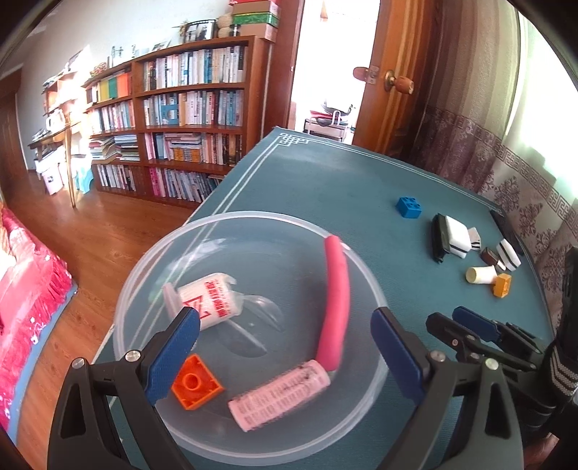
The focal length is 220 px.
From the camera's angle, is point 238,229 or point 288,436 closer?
point 288,436

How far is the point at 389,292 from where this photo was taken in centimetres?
21.9

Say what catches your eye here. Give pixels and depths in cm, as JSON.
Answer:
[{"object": "pink tube", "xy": [280, 396], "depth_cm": 12.3}, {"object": "small white printed cup", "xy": [213, 302], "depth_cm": 15.1}, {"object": "bent pink foam stick", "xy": [338, 304], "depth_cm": 16.1}, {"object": "orange brick", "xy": [195, 387], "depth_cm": 12.0}]

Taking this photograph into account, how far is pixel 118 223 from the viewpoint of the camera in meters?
1.237

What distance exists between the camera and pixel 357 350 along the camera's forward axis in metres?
0.159

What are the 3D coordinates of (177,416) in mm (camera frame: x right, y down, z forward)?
(-73, 114, 104)

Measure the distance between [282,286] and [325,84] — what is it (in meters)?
2.981

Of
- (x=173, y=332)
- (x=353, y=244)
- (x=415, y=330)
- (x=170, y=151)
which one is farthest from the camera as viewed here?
(x=170, y=151)

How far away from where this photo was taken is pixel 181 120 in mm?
1034

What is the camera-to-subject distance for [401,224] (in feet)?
1.002

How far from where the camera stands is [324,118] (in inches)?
98.05

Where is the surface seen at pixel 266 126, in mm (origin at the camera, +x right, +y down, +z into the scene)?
(-105, -699, 1149)

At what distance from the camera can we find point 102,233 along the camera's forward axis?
1149 mm

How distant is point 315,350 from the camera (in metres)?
0.169

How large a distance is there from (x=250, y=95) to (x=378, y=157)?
2.391 feet

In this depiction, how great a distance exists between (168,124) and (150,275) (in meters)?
1.316

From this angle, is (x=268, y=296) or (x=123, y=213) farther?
(x=123, y=213)
